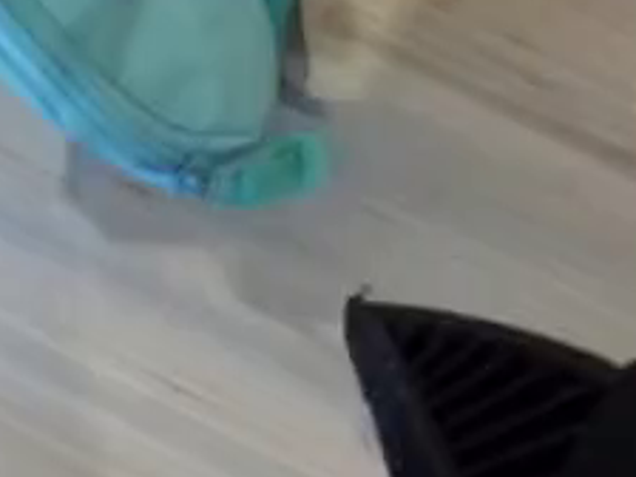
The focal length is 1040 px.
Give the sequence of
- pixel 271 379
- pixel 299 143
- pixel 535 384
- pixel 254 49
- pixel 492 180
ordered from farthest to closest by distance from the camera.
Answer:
pixel 271 379 > pixel 492 180 > pixel 299 143 > pixel 254 49 > pixel 535 384

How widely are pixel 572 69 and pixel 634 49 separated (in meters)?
0.017

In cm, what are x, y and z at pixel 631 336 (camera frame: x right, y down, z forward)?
(9.6, 3.1, 35.6)

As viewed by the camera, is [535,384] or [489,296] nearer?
[535,384]

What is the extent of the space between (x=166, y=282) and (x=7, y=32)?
0.450 ft

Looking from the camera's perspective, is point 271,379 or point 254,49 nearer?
point 254,49

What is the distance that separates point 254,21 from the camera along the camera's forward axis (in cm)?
27.7

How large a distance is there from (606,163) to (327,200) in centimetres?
8.3

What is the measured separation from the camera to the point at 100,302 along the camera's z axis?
0.364m

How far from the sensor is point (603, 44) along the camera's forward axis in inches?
12.79

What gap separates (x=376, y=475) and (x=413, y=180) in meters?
0.110

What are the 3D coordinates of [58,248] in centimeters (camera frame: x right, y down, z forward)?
(-9.1, 0.4, 35.7)

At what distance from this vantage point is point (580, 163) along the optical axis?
13.30 inches

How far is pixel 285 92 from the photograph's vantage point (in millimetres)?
334

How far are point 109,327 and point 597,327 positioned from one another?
0.161 meters

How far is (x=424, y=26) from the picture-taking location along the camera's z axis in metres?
0.325

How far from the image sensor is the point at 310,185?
325 millimetres

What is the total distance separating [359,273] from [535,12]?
0.319 ft

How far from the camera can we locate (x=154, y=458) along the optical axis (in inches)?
15.14

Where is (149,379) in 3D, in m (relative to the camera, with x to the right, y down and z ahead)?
(-0.061, 0.051, 0.373)

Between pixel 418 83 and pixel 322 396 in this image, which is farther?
pixel 322 396

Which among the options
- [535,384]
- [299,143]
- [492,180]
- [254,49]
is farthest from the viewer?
[492,180]

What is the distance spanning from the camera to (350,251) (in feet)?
1.153
